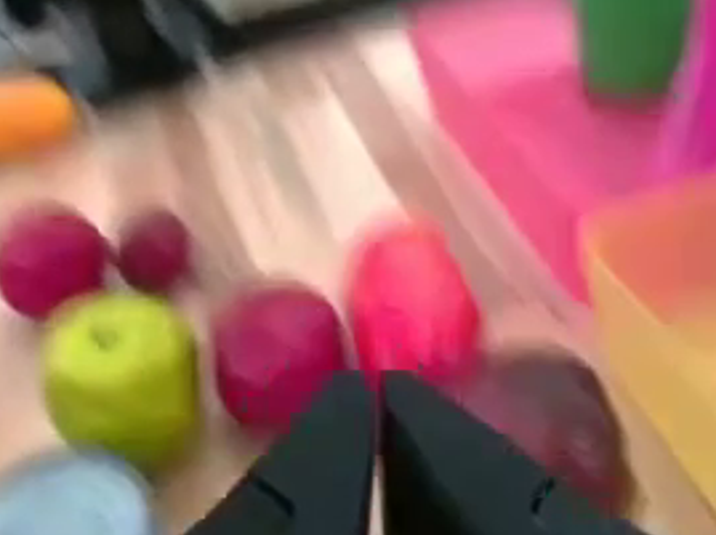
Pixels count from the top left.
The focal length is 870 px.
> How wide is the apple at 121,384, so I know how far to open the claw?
67 mm.
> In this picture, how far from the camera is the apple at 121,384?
370 mm.
